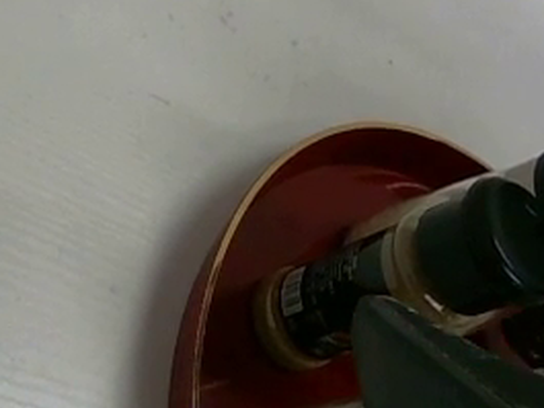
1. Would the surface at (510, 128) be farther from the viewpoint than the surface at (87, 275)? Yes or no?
yes
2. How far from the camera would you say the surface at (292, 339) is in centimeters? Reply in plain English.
From where the picture was taken, the surface at (292, 339) is about 29.9 cm away.
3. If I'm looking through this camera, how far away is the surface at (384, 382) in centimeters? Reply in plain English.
Looking through the camera, the surface at (384, 382) is about 13.6 cm away.
